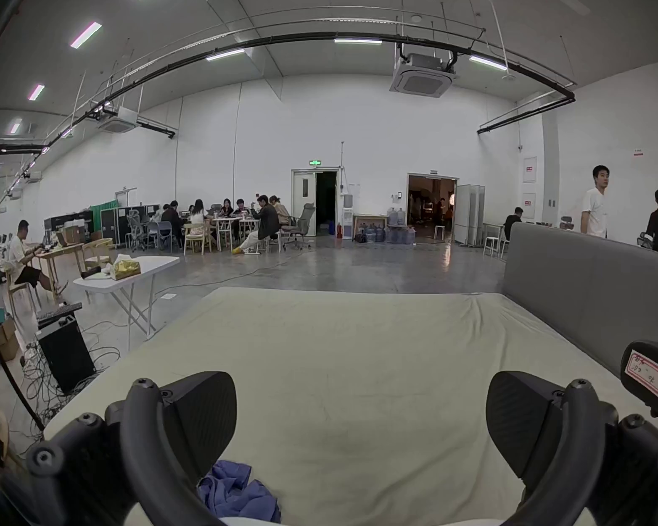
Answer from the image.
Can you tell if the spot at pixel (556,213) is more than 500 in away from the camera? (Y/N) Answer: N
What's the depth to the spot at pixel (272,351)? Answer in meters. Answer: 0.892 m
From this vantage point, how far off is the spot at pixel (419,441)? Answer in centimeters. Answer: 46.4 cm
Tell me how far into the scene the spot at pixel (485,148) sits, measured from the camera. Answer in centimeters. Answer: 623.7 cm
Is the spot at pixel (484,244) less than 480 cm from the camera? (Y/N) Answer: N
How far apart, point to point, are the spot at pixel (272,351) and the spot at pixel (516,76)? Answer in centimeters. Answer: 856.3 cm
